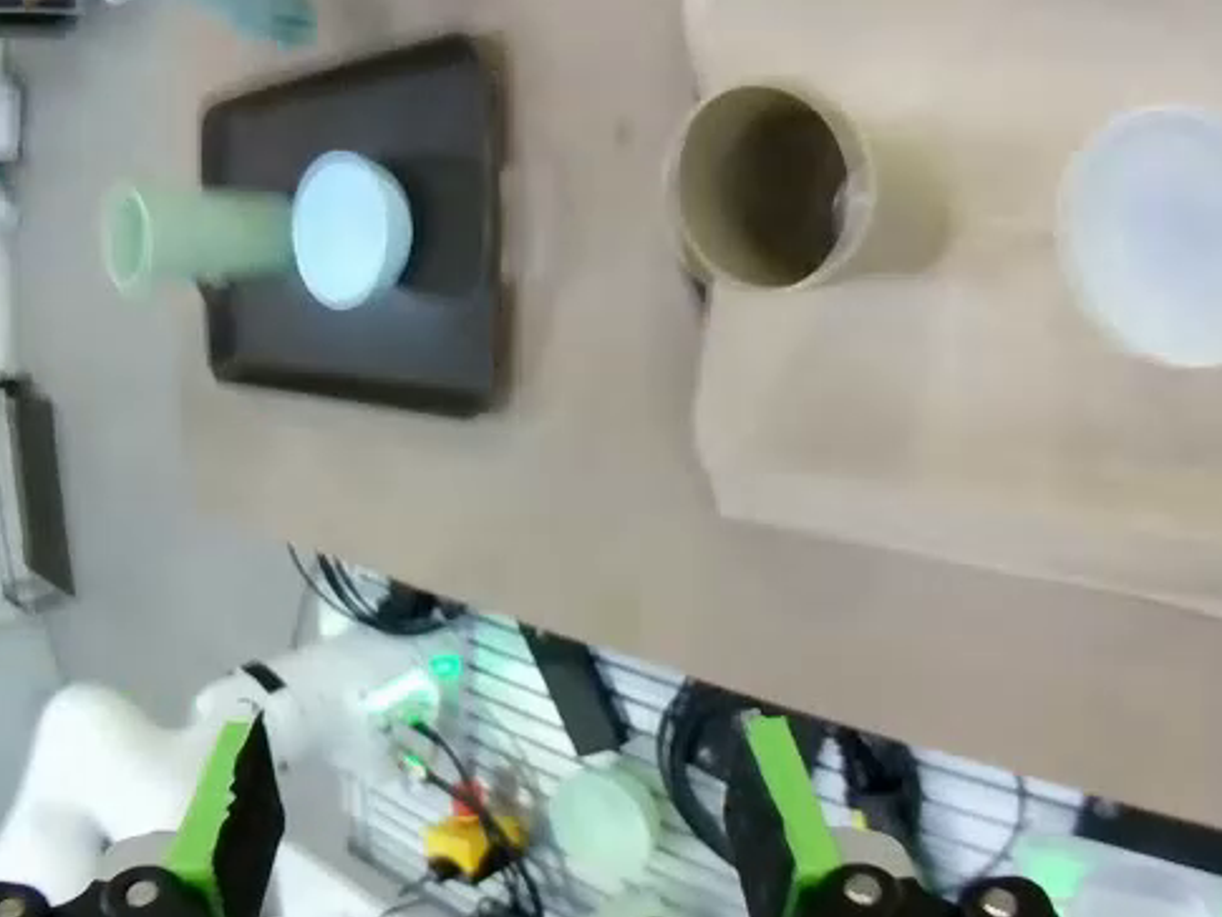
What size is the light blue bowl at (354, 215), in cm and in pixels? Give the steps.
Physical size ≈ 11.4 cm
Edge pixels: (352, 154), (352, 306)
Apparent size = 306 - 154 = 152 px
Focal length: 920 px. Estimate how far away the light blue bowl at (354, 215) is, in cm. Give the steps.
Distance from the camera = focal length · physical size / apparent size = 920 · 11.4 / 152 = 69.0 cm
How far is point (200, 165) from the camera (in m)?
0.85
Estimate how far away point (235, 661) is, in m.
2.85
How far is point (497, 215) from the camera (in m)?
0.64
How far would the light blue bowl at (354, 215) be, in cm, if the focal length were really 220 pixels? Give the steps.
Distance from the camera = focal length · physical size / apparent size = 220 · 11.4 / 152 = 16.5 cm
